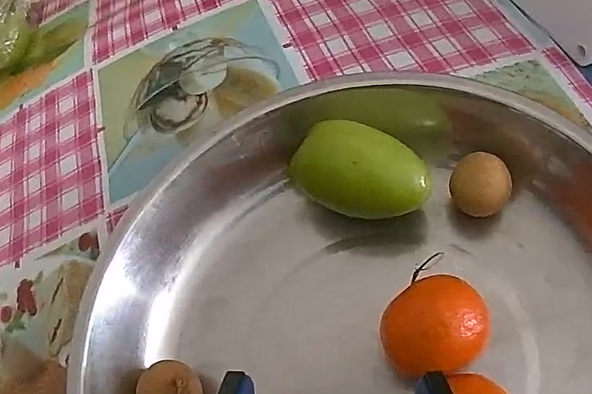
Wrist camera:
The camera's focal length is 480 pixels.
From the camera's view, the space between the small brown fruit near (x=168, y=386) and the green fruit near (x=348, y=166) lies on which side of the green fruit near (x=348, y=166), left or right? left
A lid slides in horizontally and hides the small brown fruit near (x=168, y=386) only after hiding the green fruit near (x=348, y=166). From which side of the image does it enter: left or right? right
